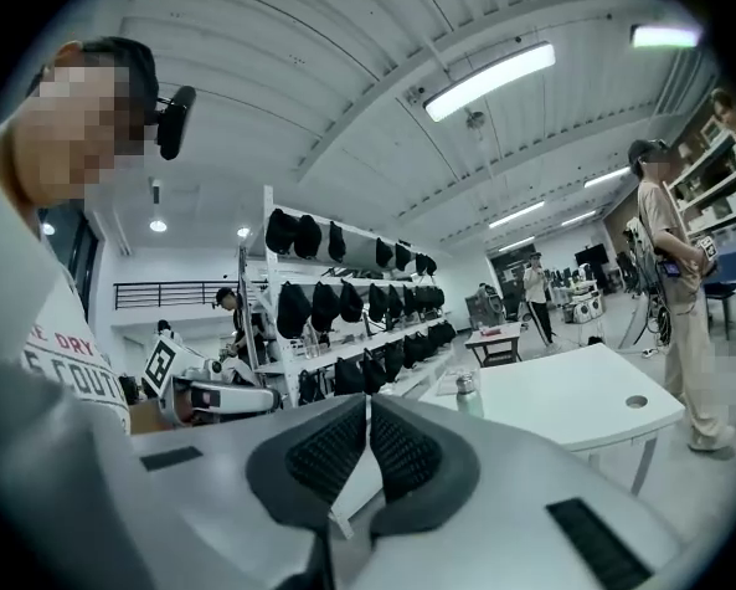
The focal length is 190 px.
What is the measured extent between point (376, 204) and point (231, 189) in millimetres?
1975

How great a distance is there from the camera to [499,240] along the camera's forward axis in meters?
4.661

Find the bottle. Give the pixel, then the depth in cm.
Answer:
(468, 395), 43.7 cm

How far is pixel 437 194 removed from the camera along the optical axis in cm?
269.9

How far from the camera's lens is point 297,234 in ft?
2.961

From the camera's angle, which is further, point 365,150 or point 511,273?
point 511,273

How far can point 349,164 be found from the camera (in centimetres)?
189.4

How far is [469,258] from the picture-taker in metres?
4.721

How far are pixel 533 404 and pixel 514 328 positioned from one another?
1957 millimetres

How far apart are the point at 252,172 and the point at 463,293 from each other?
17.081ft

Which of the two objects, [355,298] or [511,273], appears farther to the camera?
[511,273]

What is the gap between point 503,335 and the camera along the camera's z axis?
5.930 ft

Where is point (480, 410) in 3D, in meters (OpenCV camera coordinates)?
(0.314, 0.321, 0.424)

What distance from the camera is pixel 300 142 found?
4.800 ft

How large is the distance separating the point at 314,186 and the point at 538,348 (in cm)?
434.6

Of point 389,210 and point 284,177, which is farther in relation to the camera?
point 389,210

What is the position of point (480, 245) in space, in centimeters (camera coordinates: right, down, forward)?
(304.1, -135.8, 453.5)

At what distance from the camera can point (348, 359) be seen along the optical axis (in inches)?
39.03
